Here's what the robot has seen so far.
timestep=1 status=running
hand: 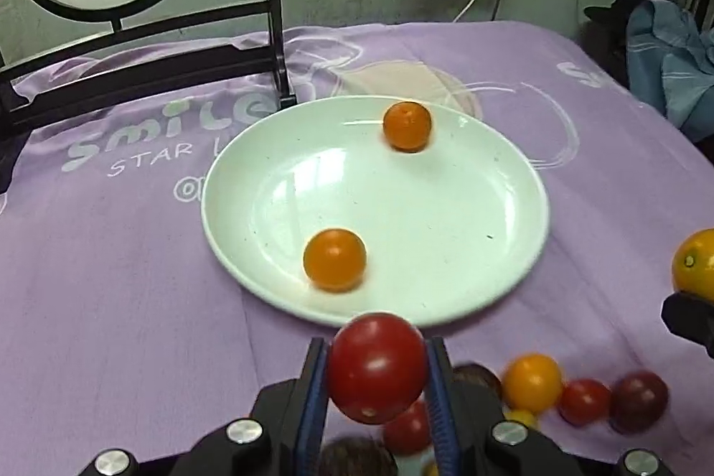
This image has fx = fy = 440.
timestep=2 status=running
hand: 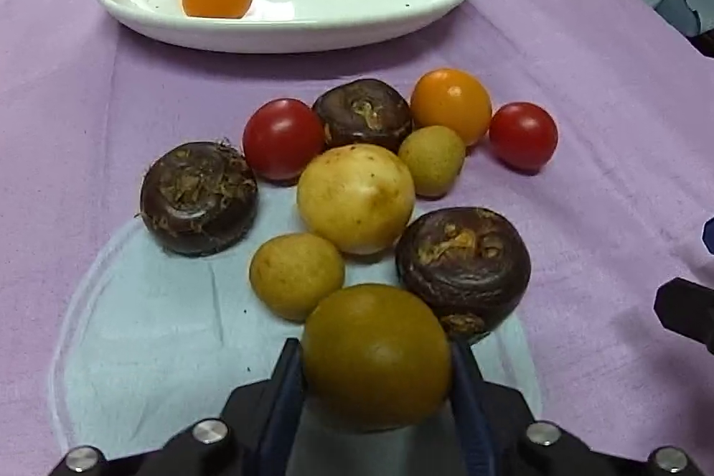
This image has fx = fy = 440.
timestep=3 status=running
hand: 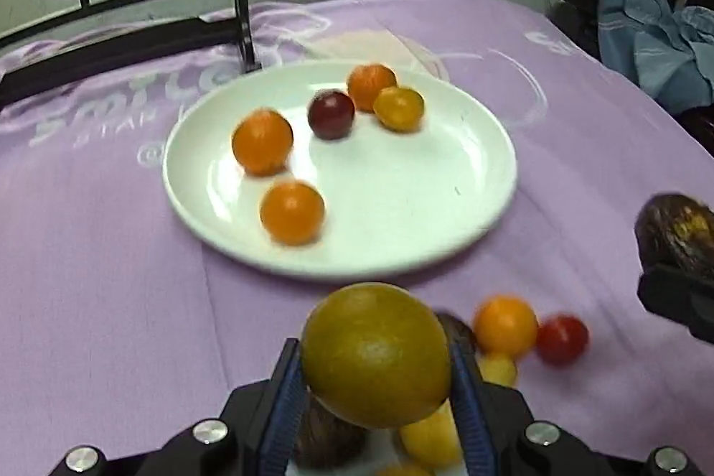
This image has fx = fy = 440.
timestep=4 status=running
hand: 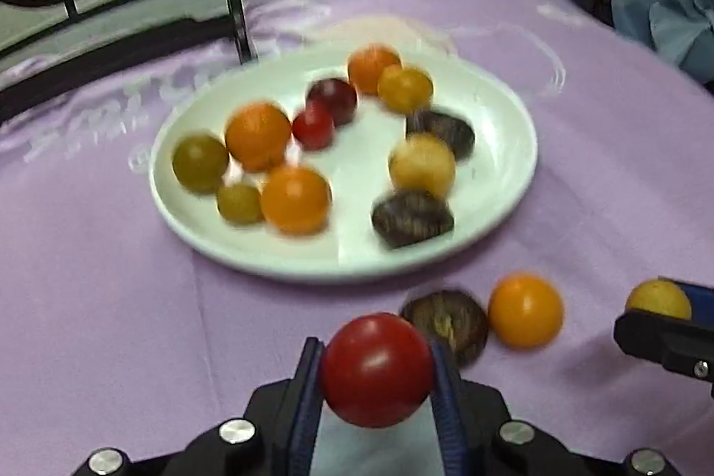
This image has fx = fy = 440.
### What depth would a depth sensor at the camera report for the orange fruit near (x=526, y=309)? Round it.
18 cm

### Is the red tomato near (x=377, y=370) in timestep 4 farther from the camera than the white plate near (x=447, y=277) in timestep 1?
nope

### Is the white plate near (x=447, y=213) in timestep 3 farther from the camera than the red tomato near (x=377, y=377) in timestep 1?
yep

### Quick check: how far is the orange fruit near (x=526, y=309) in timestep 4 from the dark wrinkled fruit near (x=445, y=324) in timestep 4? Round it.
4 cm

